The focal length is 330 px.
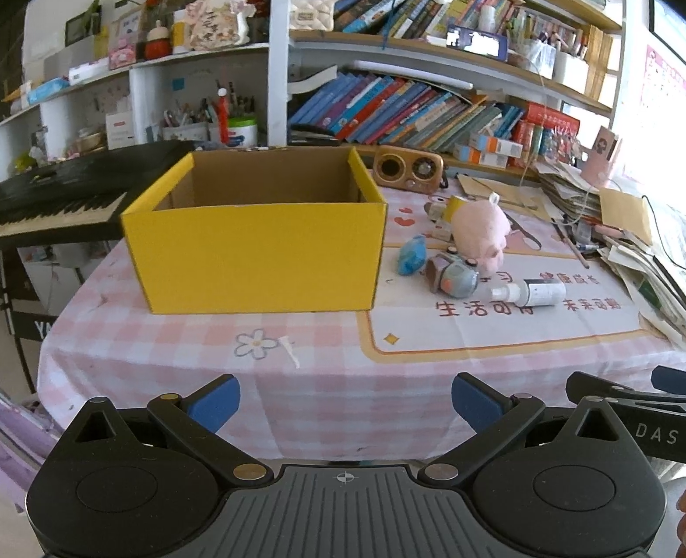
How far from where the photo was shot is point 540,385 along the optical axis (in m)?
0.293

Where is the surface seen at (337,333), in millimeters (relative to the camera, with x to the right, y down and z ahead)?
(-5, 51, 309)

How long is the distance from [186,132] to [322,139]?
0.402m

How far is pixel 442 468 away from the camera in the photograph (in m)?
0.058

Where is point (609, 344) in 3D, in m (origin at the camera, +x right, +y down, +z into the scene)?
(0.344, 0.079, 0.311)

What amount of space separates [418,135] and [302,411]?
0.753 m

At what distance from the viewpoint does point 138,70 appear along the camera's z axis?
0.619 m

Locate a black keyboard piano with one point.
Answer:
(66, 201)

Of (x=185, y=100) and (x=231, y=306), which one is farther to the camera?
(x=185, y=100)

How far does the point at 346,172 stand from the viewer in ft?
1.477

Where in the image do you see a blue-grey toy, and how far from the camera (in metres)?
(453,275), 0.346 metres

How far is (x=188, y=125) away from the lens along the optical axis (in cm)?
78.0

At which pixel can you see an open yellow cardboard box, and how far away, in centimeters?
(258, 253), 28.2 centimeters

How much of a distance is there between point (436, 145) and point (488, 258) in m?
0.550

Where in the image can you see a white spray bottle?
[530, 294]

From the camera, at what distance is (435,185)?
62.3 centimetres

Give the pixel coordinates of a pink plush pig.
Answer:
(480, 234)

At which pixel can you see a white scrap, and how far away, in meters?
[290,351], 0.286 meters

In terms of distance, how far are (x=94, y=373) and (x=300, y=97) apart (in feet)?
2.487

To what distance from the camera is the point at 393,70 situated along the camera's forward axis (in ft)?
2.201

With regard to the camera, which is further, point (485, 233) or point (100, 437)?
point (485, 233)

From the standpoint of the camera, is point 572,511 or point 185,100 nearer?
point 572,511

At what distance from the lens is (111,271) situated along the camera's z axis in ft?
1.199
